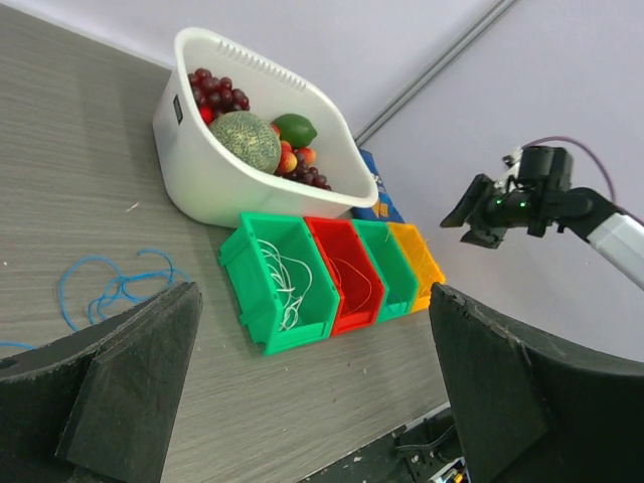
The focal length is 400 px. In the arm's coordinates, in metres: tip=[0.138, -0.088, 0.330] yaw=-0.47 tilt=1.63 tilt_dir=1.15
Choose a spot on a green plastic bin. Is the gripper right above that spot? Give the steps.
Green plastic bin: pixel (243, 259)
Where the gripper would land: (69, 473)
Error right in the picture ≈ 0.097 m
Error up in the picture ≈ 0.257 m
Picture right, in the arm's axes = (cos(yaw), sin(yaw)) = (cos(-0.47), sin(-0.47)) = (0.892, -0.453)
Picture up, in the arm's axes = (-sin(yaw), cos(yaw)) = (0.453, 0.892)
Move = error right * picture right + error up * picture up = 0.097 * (0.892, -0.453) + 0.257 * (0.453, 0.892) = (0.203, 0.185) m
New position = tip + move = (0.138, -0.088) + (0.203, 0.185) = (0.341, 0.097) m
Distance to move = sqrt(0.203^2 + 0.185^2) = 0.275 m
Lined up (within 0.02 m)? 0.275 >= 0.02, so no
